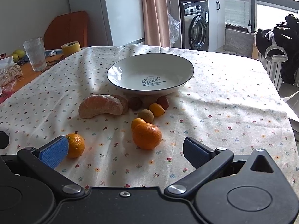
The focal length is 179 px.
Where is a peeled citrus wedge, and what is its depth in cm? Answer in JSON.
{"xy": [101, 106], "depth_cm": 34.1}
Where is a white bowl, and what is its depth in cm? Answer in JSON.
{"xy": [119, 71], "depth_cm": 46.0}
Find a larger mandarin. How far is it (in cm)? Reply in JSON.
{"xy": [147, 136], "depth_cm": 24.9}
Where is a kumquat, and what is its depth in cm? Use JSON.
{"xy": [137, 123], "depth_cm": 28.5}
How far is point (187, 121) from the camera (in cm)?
29.9
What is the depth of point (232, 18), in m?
2.30
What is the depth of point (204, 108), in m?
0.32
